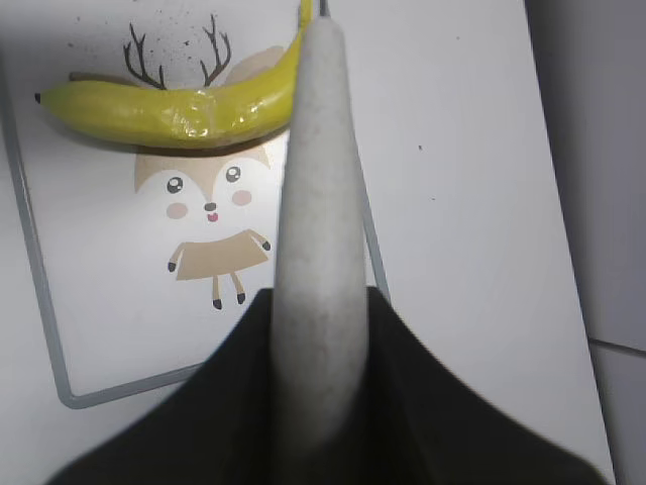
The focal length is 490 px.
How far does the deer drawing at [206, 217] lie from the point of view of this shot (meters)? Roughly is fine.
Approx. 0.34 m.
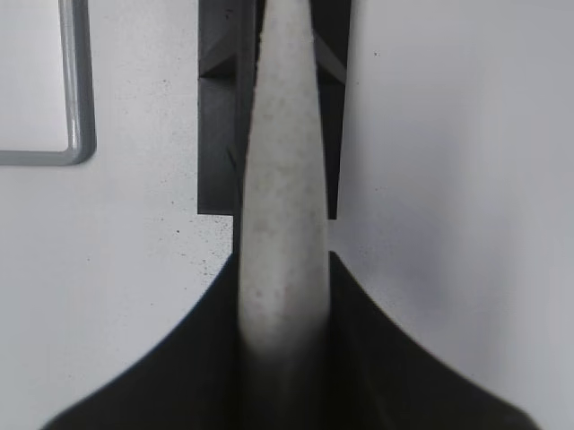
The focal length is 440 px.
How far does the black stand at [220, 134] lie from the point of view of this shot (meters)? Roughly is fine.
Approx. 0.24 m.
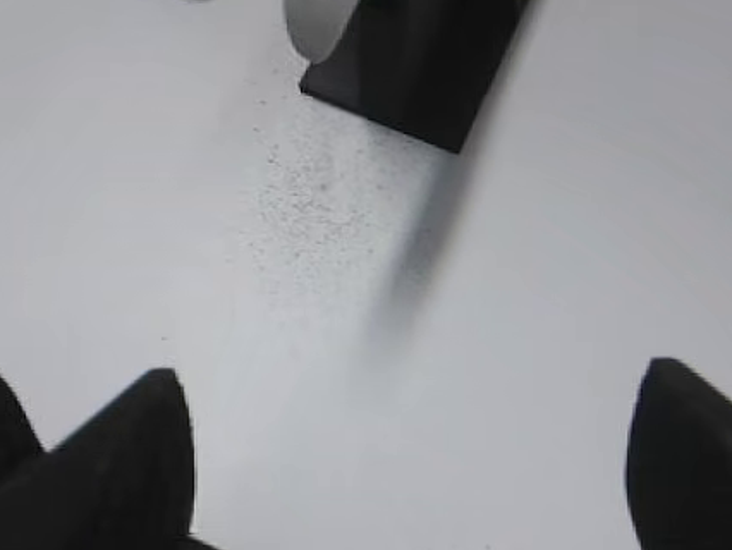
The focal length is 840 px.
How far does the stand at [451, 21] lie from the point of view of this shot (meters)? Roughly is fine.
Approx. 0.38 m.
